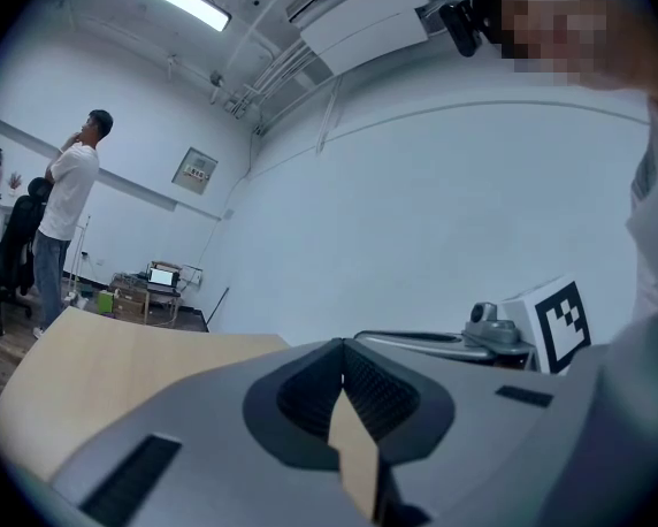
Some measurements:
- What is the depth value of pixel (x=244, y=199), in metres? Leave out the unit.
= 1.99
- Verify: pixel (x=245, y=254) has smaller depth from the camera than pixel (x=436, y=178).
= no
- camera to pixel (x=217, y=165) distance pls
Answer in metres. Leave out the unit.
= 1.98
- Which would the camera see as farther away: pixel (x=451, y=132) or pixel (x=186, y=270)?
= pixel (x=186, y=270)
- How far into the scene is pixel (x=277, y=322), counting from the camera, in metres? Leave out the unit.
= 0.99
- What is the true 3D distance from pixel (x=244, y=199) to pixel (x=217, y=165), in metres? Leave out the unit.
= 0.73
